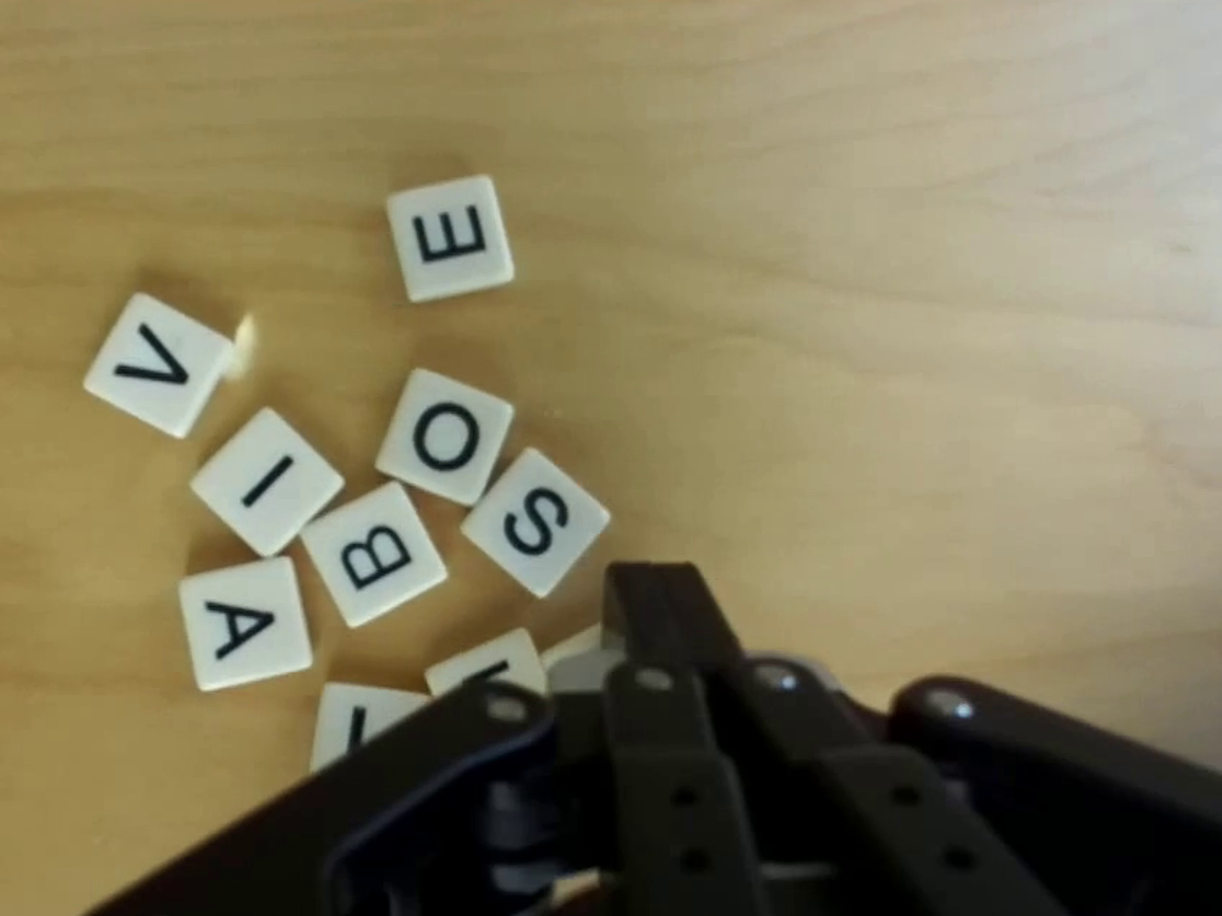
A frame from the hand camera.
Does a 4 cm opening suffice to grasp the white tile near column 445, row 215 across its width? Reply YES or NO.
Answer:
YES.
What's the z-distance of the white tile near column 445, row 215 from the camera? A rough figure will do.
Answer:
18 cm.
